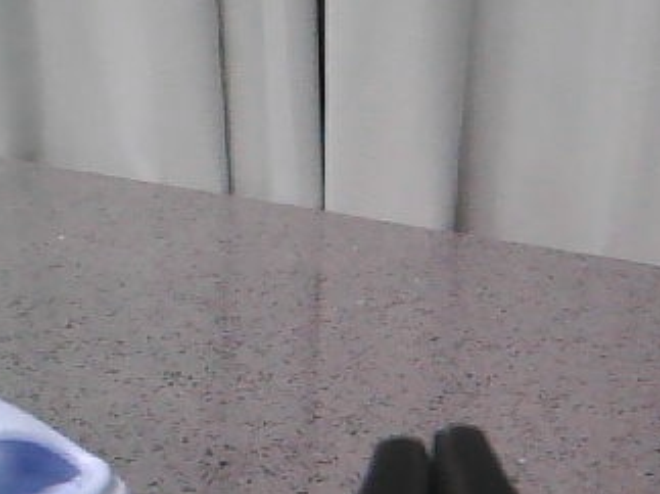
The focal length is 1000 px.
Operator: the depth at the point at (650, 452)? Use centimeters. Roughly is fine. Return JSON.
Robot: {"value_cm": 43}
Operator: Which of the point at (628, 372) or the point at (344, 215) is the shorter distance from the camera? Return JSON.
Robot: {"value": "point at (628, 372)"}
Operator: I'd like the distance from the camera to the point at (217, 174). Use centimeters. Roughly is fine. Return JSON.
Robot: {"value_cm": 74}
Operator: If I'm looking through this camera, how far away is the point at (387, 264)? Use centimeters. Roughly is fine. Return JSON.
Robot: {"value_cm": 62}
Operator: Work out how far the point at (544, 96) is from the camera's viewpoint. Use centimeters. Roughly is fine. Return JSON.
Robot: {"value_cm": 64}
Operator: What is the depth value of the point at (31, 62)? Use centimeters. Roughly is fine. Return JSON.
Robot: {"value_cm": 79}
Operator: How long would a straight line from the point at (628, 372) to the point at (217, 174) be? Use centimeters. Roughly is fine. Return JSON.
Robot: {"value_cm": 36}
